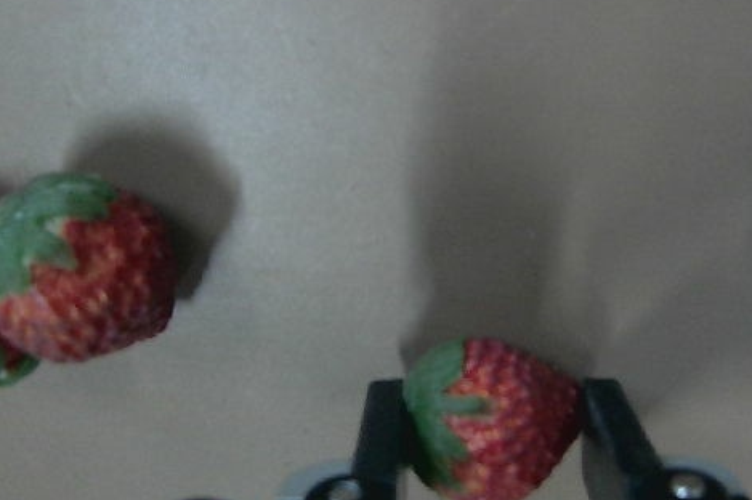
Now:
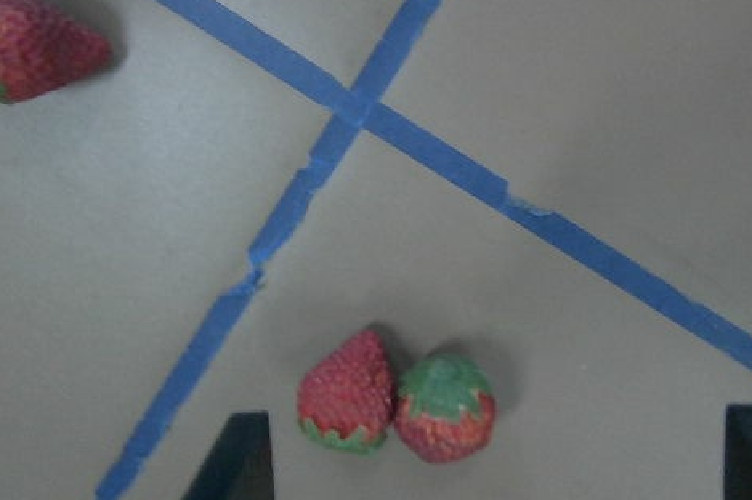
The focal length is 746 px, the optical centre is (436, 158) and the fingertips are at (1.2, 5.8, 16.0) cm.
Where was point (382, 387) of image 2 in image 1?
out of view
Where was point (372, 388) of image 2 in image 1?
out of view
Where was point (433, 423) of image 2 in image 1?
[14, 304]
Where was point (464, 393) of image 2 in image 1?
[32, 236]
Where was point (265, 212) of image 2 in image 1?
out of view
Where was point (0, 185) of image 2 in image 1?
out of view
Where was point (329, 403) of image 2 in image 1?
out of view
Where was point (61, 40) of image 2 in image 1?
out of view
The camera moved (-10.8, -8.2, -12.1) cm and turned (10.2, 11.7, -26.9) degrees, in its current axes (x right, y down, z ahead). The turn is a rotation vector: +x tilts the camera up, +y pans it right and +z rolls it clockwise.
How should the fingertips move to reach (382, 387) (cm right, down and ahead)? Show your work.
Match in image 1: out of view, so can't triangulate
Estimated depth ≈ 23.2 cm
Right of the camera = (x - centre x) × depth / focal length = (382 - 436) × 23.2 / 746 = -1.7 cm
Down from the camera = (y - centre y) × depth / focal length = (387 - 158) × 23.2 / 746 = 7.1 cm
Offset = (right, down, depth) - fingertips = (-1.7, 7.1, 23.2) - (1.2, 5.8, 16.0) = (-2.9, 1.3, 7.2) cm
Is that point where the fingertips would close? no
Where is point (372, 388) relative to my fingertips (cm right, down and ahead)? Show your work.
Match in image 1: out of view, so can't triangulate
Estimated depth ≈ 22.9 cm
Right of the camera = (x - centre x) × depth / focal length = (372 - 436) × 22.9 / 746 = -2.0 cm
Down from the camera = (y - centre y) × depth / focal length = (388 - 158) × 22.9 / 746 = 7.1 cm
Offset = (right, down, depth) - fingertips = (-2.0, 7.1, 22.9) - (1.2, 5.8, 16.0) = (-3.2, 1.3, 6.9) cm
Is that point where the fingertips would close? no
